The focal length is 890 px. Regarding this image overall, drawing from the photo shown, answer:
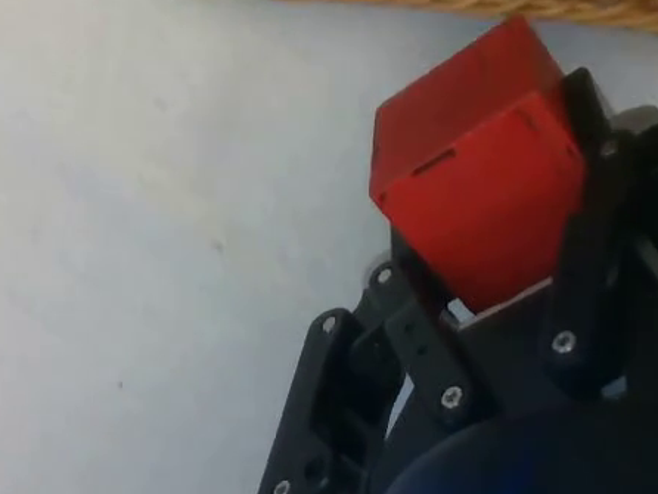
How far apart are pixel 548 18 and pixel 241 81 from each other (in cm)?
13.4

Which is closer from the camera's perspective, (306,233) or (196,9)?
(196,9)

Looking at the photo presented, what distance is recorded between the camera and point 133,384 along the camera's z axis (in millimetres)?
465

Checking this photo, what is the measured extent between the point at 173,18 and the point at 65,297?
0.16m

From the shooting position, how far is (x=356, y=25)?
0.34m

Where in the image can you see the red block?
(480, 183)

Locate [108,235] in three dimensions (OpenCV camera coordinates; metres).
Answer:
(-0.099, -0.005, 0.410)

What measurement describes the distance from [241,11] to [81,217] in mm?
127

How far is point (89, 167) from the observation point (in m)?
0.39

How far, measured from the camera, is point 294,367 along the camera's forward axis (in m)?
0.44

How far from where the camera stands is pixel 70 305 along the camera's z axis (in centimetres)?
43.9

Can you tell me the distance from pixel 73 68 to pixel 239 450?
0.734 feet

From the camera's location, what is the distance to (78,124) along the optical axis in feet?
1.24

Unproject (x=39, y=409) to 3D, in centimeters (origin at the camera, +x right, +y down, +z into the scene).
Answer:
(-15.6, 8.8, 48.8)

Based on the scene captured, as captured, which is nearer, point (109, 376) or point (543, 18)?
point (543, 18)

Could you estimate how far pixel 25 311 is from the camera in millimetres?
446

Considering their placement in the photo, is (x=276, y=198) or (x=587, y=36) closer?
(x=587, y=36)

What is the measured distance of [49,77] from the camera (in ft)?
1.20
